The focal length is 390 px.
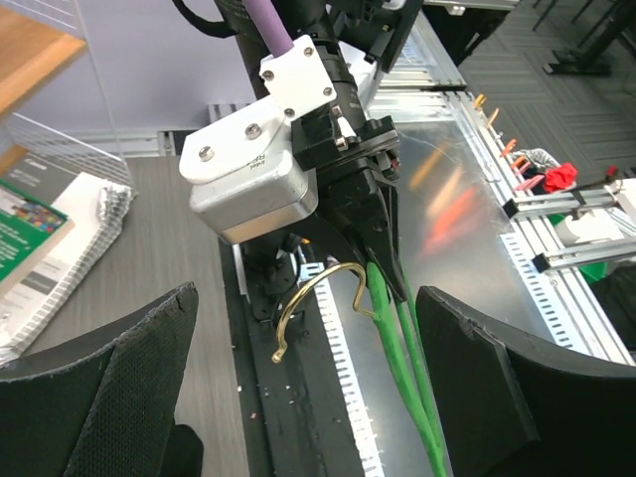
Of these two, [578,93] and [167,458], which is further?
[578,93]

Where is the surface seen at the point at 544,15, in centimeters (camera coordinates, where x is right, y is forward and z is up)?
(171.7, 294.0, 171.7)

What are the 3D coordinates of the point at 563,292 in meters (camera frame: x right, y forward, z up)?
(0.418, 0.659, -0.089)

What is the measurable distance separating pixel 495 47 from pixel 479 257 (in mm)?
2590

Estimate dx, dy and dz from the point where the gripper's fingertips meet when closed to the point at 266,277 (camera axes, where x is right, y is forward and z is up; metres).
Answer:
(-0.070, 0.404, -0.034)

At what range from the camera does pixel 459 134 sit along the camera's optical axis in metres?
0.811

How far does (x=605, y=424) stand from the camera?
56 millimetres

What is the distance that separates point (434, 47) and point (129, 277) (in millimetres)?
869

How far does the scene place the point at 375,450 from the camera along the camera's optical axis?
47.8cm

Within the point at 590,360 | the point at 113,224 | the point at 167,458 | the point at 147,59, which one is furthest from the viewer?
the point at 147,59

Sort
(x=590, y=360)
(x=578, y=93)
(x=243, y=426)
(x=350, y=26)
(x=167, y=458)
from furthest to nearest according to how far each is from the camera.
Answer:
1. (x=578, y=93)
2. (x=243, y=426)
3. (x=350, y=26)
4. (x=167, y=458)
5. (x=590, y=360)

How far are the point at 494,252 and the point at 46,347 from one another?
0.672 meters

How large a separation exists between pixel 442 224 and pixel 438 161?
0.484ft

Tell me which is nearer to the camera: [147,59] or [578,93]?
[147,59]

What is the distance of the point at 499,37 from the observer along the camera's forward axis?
2737 millimetres

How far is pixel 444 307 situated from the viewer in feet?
0.381

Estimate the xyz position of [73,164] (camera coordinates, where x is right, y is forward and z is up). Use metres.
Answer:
(-0.357, 0.561, 0.111)

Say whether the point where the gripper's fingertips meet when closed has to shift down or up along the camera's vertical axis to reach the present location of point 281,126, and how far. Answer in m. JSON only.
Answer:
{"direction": "up", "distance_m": 0.058}

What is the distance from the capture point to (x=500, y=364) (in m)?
0.082

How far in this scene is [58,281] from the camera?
1.551 feet

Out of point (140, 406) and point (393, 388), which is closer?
point (140, 406)

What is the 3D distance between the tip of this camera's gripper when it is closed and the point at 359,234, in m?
0.080

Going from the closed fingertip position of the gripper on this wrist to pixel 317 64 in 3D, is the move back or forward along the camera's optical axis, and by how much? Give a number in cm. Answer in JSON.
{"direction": "back", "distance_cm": 3.0}

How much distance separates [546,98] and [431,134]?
2.183m

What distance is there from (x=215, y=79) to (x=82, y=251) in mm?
356

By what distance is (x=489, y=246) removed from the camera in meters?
0.677

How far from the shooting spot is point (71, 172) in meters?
0.553
